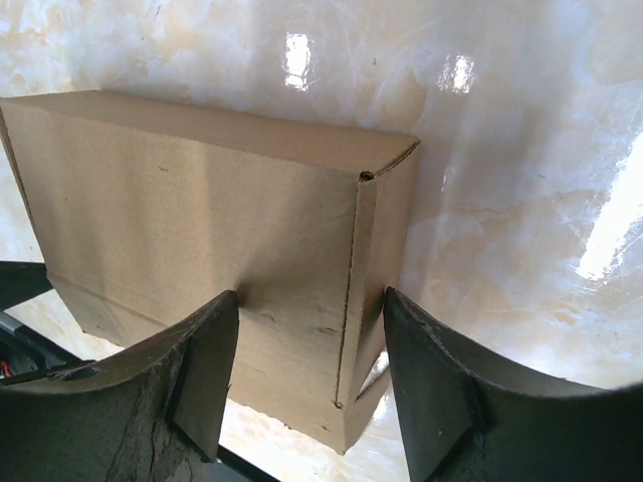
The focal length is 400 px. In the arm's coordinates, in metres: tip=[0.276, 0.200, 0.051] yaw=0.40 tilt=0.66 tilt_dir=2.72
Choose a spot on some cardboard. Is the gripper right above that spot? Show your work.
Cardboard: pixel (164, 205)
Spot straight below the gripper: (311, 297)
Error right in the picture: about -0.055 m
Error up in the picture: about 0.032 m
Picture right, in the arm's axes = (cos(yaw), sin(yaw)) = (cos(0.40), sin(0.40)) = (0.921, 0.389)
Picture up, in the arm's axes = (-sin(yaw), cos(yaw)) = (-0.389, 0.921)
Move = error right * picture right + error up * picture up = -0.055 * (0.921, 0.389) + 0.032 * (-0.389, 0.921) = (-0.063, 0.008) m
New position = tip + move = (0.276, 0.200) + (-0.063, 0.008) = (0.213, 0.208) m
Distance to move = sqrt((-0.063)^2 + 0.008^2) = 0.064 m
Lined up (within 0.02 m)? 0.064 >= 0.02, so no
